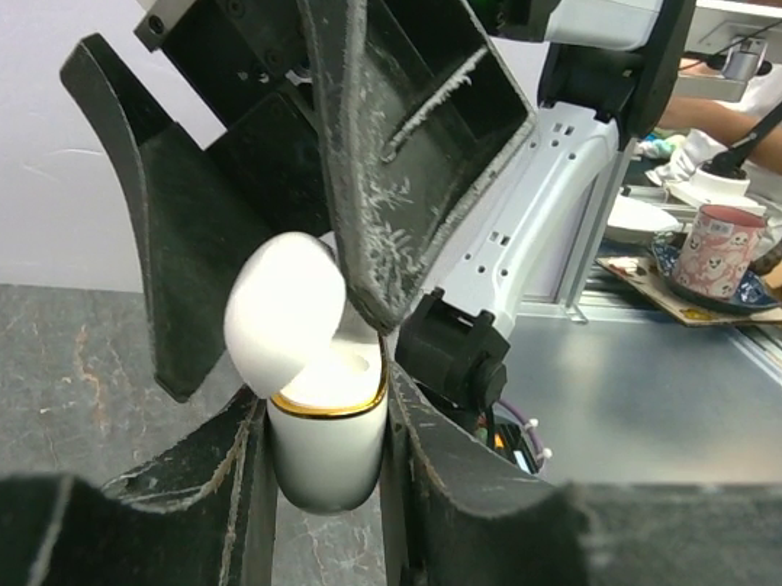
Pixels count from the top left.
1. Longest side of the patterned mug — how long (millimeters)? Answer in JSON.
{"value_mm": 134}
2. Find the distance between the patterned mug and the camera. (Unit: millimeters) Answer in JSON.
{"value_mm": 795}
